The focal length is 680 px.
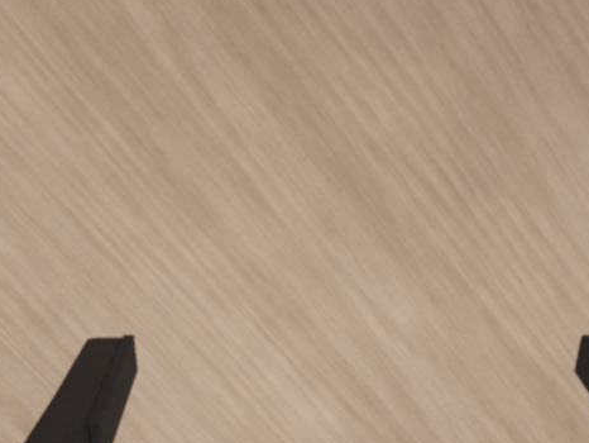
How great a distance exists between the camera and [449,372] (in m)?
0.142

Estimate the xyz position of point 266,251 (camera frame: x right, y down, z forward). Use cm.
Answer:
(-0.6, 0.6, 13.4)

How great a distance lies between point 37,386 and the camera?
14.6 centimetres

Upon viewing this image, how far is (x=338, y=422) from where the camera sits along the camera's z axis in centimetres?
14.7

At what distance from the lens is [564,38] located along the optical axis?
0.391 ft

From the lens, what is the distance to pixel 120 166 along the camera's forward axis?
0.422 ft

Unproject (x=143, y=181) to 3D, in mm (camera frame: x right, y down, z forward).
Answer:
(-29, -8, 130)

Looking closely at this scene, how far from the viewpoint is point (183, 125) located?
126 mm

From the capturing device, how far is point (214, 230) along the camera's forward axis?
133 mm

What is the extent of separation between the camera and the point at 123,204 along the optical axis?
0.431 feet

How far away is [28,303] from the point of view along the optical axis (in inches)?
5.48
